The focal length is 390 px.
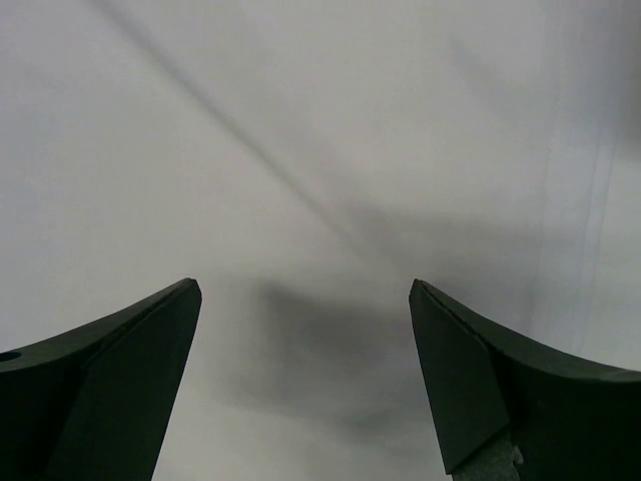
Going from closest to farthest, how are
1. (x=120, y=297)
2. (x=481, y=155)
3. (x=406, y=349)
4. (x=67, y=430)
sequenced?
(x=67, y=430), (x=481, y=155), (x=406, y=349), (x=120, y=297)

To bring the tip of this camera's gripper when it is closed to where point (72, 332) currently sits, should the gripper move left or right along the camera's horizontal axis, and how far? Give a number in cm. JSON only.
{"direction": "left", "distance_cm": 5.3}

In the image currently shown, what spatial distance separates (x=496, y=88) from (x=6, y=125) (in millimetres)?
253

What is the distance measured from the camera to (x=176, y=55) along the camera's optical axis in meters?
0.19

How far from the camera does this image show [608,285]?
172 millimetres

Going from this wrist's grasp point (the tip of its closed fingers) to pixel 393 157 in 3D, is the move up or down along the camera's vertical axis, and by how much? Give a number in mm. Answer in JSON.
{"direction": "up", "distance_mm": 57}

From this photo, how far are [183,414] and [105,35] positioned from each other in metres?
0.21

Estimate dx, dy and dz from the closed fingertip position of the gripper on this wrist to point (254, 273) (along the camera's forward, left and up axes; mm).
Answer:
(53, 28, 3)

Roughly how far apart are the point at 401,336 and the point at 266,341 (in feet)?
0.23

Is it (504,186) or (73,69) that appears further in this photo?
(73,69)

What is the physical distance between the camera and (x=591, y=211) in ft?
0.55

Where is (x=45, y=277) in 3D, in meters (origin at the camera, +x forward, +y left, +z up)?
(0.227, 0.161, -0.018)

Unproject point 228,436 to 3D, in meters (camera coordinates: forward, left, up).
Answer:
(0.223, 0.053, -0.109)

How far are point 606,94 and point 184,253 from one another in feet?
0.68

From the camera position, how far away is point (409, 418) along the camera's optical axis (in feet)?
0.66

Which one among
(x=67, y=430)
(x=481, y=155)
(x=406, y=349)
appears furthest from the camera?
(x=406, y=349)

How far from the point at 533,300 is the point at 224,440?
0.596 ft

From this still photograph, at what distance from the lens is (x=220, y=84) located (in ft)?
0.62

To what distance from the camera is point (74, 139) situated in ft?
0.68

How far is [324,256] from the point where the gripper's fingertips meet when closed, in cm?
4.7

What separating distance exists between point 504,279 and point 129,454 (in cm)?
16.1

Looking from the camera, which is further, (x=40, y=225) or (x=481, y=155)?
(x=40, y=225)

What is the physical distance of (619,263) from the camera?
17.0 centimetres

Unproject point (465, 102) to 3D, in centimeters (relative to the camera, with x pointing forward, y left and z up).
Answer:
(17.0, -6.3, 6.3)

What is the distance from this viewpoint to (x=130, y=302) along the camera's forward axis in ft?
0.72

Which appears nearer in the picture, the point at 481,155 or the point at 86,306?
the point at 481,155

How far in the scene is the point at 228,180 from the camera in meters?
0.20
